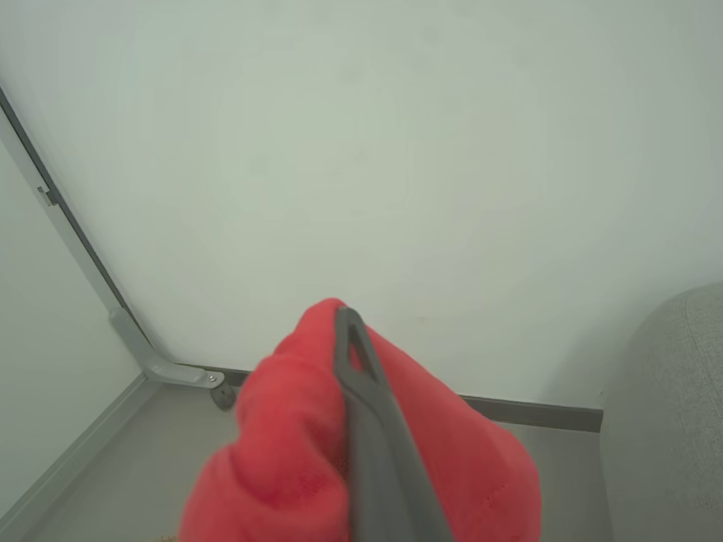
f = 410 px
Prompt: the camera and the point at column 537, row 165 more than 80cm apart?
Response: No.

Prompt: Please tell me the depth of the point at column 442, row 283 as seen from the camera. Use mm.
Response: 563mm.

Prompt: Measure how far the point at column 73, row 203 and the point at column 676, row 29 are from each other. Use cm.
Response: 89.8cm.

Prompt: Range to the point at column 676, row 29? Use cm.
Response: 34.1cm.

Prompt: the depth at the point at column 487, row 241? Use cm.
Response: 50.7cm.

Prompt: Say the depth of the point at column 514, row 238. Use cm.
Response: 49.2cm.

